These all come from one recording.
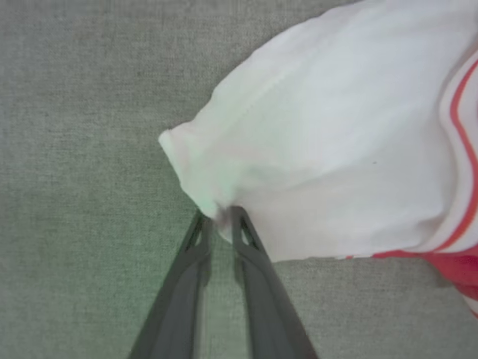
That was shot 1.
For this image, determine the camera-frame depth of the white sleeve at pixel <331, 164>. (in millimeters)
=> 102
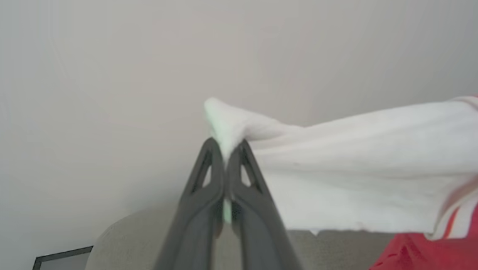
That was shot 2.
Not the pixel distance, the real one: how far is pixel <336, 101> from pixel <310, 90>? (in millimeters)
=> 61
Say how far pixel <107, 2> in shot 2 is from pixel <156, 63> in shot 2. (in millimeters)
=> 107
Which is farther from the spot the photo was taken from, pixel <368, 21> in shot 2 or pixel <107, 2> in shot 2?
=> pixel <368, 21> in shot 2
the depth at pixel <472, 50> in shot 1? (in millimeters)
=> 102
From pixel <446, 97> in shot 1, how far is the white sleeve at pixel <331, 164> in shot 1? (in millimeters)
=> 58
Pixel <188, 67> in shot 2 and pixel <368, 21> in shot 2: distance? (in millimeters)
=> 271
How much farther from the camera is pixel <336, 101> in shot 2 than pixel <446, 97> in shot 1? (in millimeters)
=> 447
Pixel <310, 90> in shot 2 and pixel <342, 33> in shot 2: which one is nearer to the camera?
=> pixel <342, 33> in shot 2
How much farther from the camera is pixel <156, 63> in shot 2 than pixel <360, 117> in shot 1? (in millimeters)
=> 336
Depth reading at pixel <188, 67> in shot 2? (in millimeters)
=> 451
